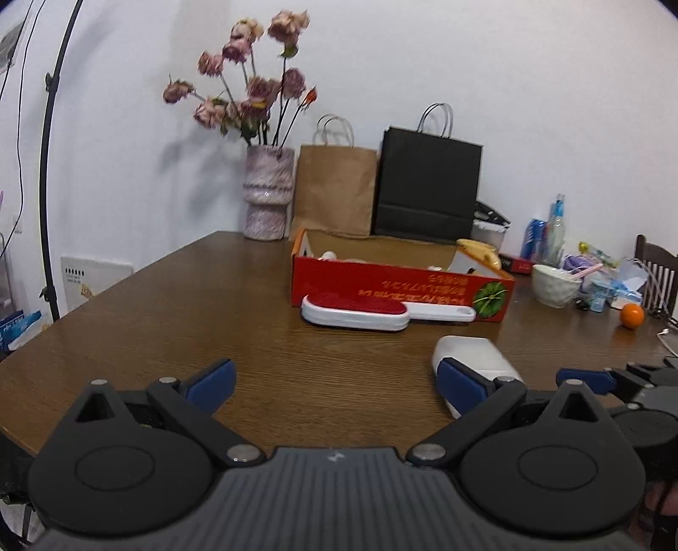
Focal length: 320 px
Q: Let me know the depth of the surface at (270, 182).
a: 734 mm b: 1338 mm c: 2437 mm d: 403 mm
A: a
Q: Need depth of the surface at (439, 269) from the camera.
a: 281 mm b: 615 mm
A: b
Q: How far away does the surface at (544, 66) sit from the point where this was shot?
a: 74 mm b: 155 mm c: 326 mm d: 684 mm
A: d
Q: Range to the surface at (575, 90)?
a: 202 mm b: 375 mm c: 695 mm
A: c
Q: Next, the distance between the surface at (270, 182) and the surface at (589, 296).
a: 833 mm b: 1725 mm
A: a
Q: Could you estimate how far the surface at (396, 93) is from the camera?
a: 307 mm b: 484 mm c: 761 mm
A: c
Q: Assess if the surface at (589, 296) is at a larger distance from the camera than the surface at (383, 116).
a: No b: Yes
A: a
Q: how far away is the surface at (383, 116) from the surface at (439, 269)
a: 228 mm b: 472 mm
A: b
